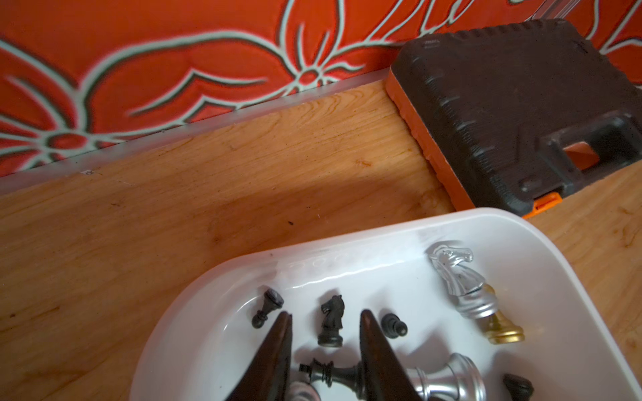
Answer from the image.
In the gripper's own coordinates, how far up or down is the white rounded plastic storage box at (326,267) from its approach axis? 3.1 cm down
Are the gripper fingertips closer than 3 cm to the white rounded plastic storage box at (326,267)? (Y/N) N
